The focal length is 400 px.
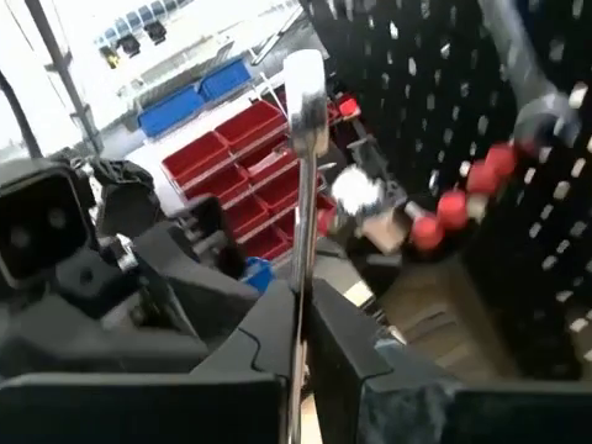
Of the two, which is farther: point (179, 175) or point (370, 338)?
point (179, 175)

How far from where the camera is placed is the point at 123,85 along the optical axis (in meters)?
3.524

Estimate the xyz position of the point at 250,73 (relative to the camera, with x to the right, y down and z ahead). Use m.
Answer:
(-0.436, -1.411, 3.755)

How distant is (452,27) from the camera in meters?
0.227

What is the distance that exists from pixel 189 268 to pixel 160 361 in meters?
0.053

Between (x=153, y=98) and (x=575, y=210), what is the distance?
12.613 feet

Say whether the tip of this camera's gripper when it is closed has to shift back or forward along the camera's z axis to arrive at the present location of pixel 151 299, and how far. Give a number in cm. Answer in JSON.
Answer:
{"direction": "forward", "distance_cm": 7.1}

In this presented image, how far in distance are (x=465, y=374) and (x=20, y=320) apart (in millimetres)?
256

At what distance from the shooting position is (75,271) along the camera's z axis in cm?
17.4

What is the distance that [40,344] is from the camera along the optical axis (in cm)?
13.0

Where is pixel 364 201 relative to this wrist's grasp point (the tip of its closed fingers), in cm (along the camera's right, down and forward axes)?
(2.9, -2.8, 6.9)

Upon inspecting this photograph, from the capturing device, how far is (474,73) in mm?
233

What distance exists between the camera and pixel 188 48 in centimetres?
367.8

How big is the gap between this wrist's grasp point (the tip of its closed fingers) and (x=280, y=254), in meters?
3.449

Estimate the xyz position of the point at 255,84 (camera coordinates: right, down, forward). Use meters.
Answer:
(-0.389, -1.306, 3.763)

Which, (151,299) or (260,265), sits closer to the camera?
(151,299)

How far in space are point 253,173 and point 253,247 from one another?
0.659 meters

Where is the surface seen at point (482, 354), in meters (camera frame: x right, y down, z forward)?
(0.108, 0.077, 0.240)

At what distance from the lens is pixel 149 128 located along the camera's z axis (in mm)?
3376

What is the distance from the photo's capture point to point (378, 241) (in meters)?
0.191

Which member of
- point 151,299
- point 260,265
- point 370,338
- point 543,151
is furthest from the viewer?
point 260,265

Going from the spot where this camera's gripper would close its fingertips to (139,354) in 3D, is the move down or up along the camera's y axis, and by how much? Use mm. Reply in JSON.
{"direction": "down", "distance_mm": 25}

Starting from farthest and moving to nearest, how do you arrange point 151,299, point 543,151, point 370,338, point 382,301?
1. point 382,301
2. point 543,151
3. point 151,299
4. point 370,338

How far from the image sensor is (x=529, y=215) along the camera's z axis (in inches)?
10.15

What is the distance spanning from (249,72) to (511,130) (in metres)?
3.800

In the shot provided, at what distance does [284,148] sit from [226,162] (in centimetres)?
56.2
